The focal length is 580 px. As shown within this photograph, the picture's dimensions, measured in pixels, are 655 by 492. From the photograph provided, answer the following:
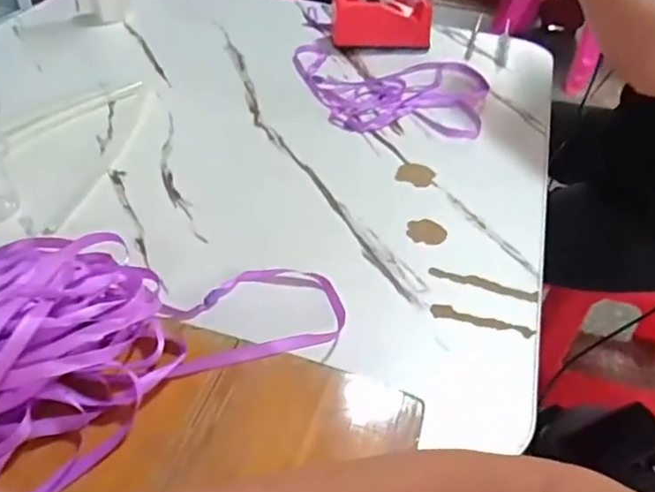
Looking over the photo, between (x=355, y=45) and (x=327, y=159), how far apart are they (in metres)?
0.294

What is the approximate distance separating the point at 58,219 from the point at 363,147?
343 millimetres

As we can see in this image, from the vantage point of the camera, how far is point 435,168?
68.5 centimetres

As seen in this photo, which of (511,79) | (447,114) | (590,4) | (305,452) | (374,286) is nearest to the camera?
(305,452)

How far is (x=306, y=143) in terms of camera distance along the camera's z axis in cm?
70.5

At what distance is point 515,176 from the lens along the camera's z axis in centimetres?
67.1

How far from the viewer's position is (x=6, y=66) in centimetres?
80.2

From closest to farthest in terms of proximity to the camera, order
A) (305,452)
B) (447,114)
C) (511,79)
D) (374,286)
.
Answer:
(305,452) < (374,286) < (447,114) < (511,79)

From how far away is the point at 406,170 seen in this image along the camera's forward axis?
2.212 ft

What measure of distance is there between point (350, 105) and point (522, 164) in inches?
9.22

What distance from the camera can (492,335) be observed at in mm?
496

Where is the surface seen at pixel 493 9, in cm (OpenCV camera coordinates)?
(71.4, -101.2, 252.6)

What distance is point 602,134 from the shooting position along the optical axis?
896 millimetres

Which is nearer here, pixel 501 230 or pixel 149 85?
pixel 501 230

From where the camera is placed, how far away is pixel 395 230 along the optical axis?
0.593m

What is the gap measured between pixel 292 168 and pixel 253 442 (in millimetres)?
368

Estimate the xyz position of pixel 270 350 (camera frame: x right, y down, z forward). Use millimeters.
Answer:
(-41, 76, 420)

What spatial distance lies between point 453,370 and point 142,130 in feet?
1.520

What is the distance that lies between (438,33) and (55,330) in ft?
2.612

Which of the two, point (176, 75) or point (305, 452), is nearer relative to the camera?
point (305, 452)

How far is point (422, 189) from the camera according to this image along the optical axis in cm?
65.0

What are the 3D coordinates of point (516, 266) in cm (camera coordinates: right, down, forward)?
(18.4, 2.0, 56.1)

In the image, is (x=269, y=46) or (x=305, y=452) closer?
(x=305, y=452)
